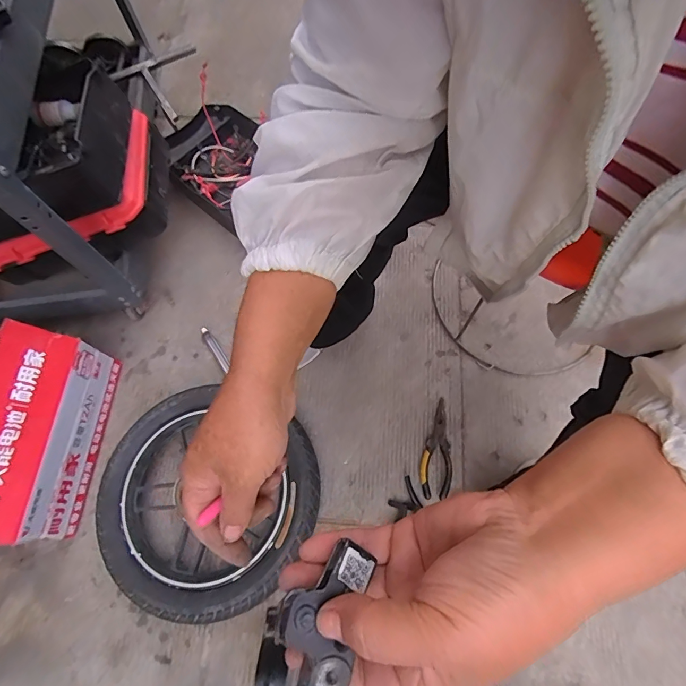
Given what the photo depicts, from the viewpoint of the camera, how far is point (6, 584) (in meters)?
0.70

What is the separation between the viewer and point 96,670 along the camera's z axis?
64.7 centimetres

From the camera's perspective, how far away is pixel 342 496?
0.72 metres

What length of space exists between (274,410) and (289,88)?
0.22m

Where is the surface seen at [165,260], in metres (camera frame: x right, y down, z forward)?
(-0.381, -0.178, 0.882)

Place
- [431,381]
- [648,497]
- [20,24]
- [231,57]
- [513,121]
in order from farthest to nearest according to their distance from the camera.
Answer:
[231,57]
[431,381]
[20,24]
[513,121]
[648,497]

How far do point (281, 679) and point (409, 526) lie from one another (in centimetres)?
49.9

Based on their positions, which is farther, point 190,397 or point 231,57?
point 231,57

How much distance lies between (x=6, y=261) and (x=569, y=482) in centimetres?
89.8

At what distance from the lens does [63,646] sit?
662 mm

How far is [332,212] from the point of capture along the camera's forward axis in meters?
0.27

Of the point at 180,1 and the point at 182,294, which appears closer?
the point at 182,294

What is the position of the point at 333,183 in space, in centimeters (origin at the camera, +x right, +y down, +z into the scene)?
(-0.6, -10.4, 26.8)

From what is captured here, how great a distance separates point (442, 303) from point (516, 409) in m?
0.25

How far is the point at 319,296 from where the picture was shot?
11.81 inches

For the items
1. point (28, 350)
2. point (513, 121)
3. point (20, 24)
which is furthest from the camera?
point (28, 350)

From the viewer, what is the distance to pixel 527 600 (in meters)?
0.16

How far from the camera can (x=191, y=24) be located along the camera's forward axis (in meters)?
1.19

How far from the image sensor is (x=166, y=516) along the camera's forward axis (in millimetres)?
719

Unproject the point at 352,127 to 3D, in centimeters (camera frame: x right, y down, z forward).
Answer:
(0.6, -14.1, 26.7)

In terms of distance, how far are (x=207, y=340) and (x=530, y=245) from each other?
683mm

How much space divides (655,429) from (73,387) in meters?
0.78

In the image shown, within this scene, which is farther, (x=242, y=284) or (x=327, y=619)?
(x=242, y=284)
